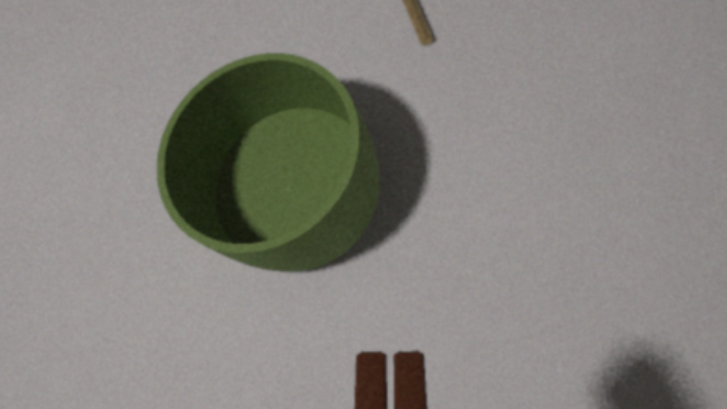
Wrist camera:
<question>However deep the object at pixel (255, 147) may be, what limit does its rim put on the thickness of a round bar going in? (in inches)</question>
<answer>1.9 inches.</answer>
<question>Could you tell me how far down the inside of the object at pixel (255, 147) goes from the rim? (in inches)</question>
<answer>1.0 inches.</answer>
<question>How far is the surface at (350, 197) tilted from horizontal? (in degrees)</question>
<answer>90 deg.</answer>
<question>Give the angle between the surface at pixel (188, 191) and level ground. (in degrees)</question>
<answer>88 deg.</answer>
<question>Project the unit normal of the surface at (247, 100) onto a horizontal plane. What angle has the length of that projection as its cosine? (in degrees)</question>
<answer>4 deg.</answer>
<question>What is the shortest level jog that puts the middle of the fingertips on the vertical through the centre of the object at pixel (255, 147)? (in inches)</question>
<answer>3.0 inches.</answer>
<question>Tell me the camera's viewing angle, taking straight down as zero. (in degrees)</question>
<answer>24 deg.</answer>
